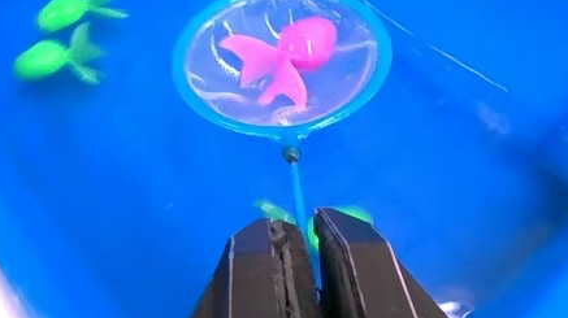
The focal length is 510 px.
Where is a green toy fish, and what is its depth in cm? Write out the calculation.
Pixel: (46, 59)
Edge pixels: (27, 50), (102, 54)
Apparent size = √((102 - 27)² + (54 - 50)²) = 75 px
Actual size ≈ 3.4 cm
Distance from the camera = focal length · actual size / apparent size = 510 · 3.4 / 75 = 23.1 cm
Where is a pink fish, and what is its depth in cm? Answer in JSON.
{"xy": [306, 47], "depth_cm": 18.3}
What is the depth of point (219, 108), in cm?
17.9
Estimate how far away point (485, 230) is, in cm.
19.3
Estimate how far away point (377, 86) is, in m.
0.170
